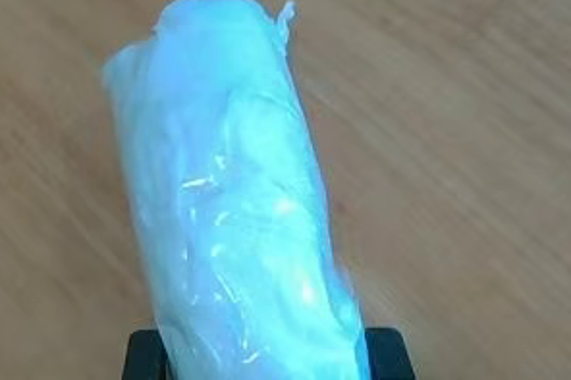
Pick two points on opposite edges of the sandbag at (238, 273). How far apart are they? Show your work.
True size ≈ 4.1 cm
Edge pixels: (150, 292), (333, 253)
Size in pixels = sqrt((333 - 150)^2 + (292 - 253)^2) = 187 px
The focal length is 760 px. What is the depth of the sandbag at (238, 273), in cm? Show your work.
Depth = focal length * true size / size in pixels = 760 * 4.1 / 187 = 16.7 cm
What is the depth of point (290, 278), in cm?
15.8
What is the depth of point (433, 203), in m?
0.200
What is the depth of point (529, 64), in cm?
21.3
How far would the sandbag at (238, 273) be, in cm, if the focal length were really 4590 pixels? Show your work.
Depth = focal length * true size / size in pixels = 4590 * 4.1 / 187 = 100.6 cm
